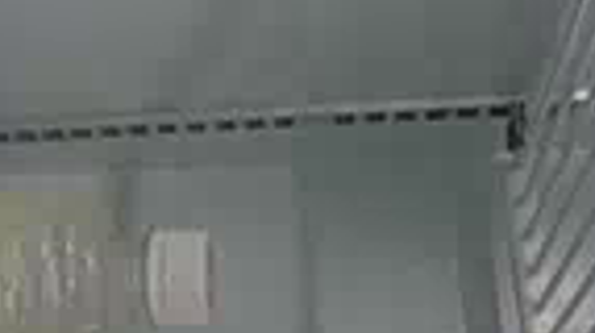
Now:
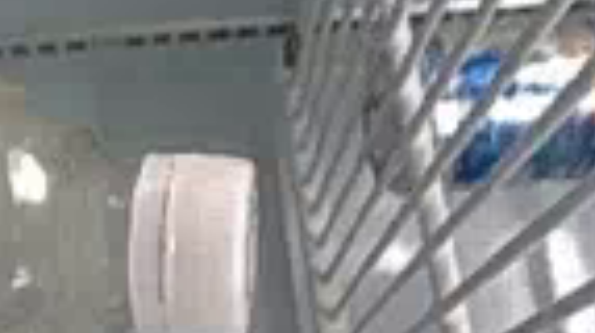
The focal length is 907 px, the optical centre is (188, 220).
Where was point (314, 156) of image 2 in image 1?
[542, 246]
